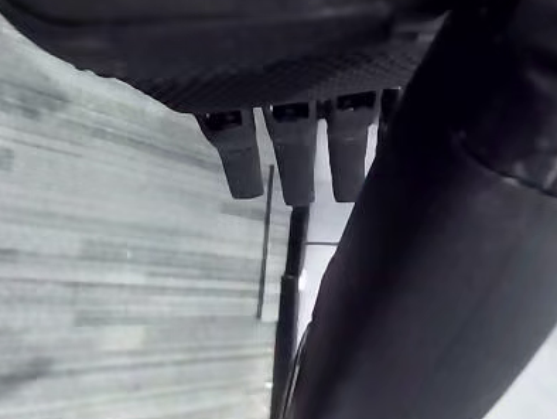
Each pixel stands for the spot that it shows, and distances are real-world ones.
<question>What's the straight distance from pixel [389, 162] over to pixel [188, 237]?</question>
<answer>~82.9 cm</answer>
<question>camera distance: pixel [389, 162] less than pixel [200, 292]?</question>
<answer>yes</answer>
<question>Measure pixel [183, 365] to pixel [284, 112], straight line.</question>
<answer>~82.0 cm</answer>
<question>What's the distance from my viewpoint to pixel [64, 356]?</question>
<answer>~71.3 cm</answer>
<question>Say the depth of pixel [188, 237].</question>
<answer>~85.6 cm</answer>
